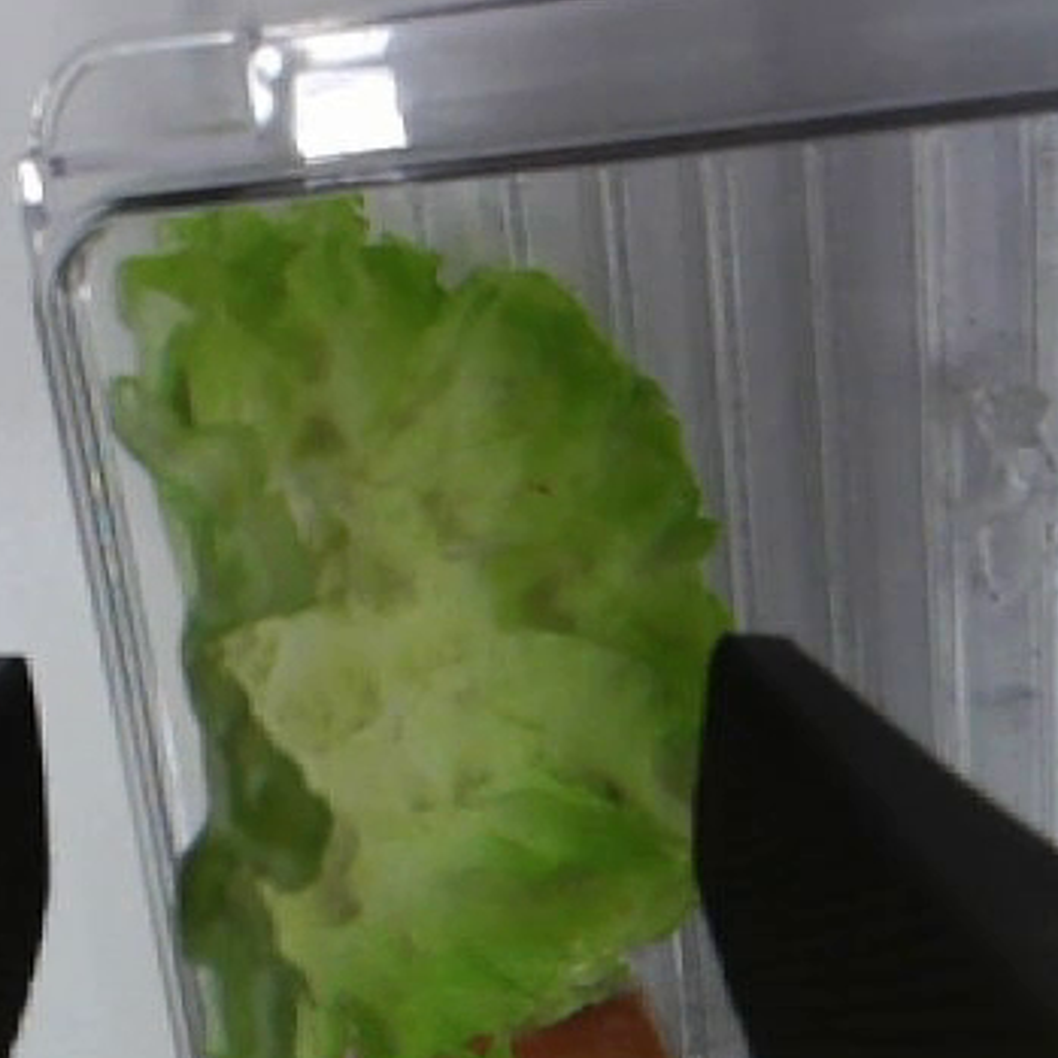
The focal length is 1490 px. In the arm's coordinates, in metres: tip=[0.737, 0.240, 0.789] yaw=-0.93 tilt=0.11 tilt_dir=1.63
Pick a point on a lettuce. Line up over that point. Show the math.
Lettuce: pixel (441, 532)
Spot straight below the gripper: (388, 535)
Error right in the image ~ 0.006 m
Error up in the image ~ -0.001 m
Image right, in the arm's axes = (cos(yaw), sin(yaw)) = (cos(-0.93), sin(-0.93)) = (0.598, -0.802)
Image up, in the arm's axes = (-sin(yaw), cos(yaw)) = (0.802, 0.598)
Move = error right * image right + error up * image up = 0.006 * (0.598, -0.802) + (-0.001) * (0.802, 0.598) = (0.003, -0.005) m
Target = tip + move = (0.737, 0.240) + (0.003, -0.005) = (0.740, 0.235) m
Length of the move = sqrt(0.003**2 + (-0.005)**2) = 0.006 m
Already lined up (within 0.02 m)? 0.006 < 0.02, so yes
